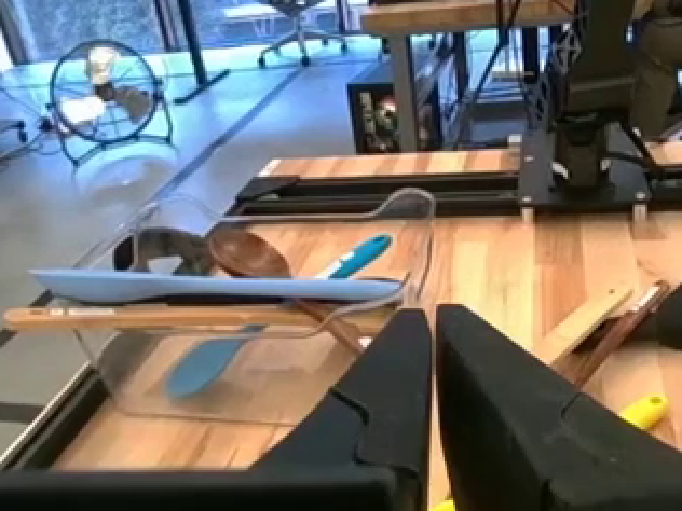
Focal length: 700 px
How far is point x=255, y=14 from me, looking through this camera? Answer: 15.8 ft.
How far is point x=35, y=464 from me, looking through this camera? Answer: 1.6 ft.
How far is point x=16, y=393 from me, looking through this camera? Answer: 6.7 ft.
How far is point x=214, y=173 from me, looking through this camera? Answer: 11.0 ft.
How far is point x=106, y=216 from me, looking through this camera? Answer: 10.2 ft.
How far is point x=20, y=387 from me, looking through this camera? Answer: 6.8 ft.
What's the distance between point x=20, y=387 and point x=255, y=14? Answer: 11.3 ft.
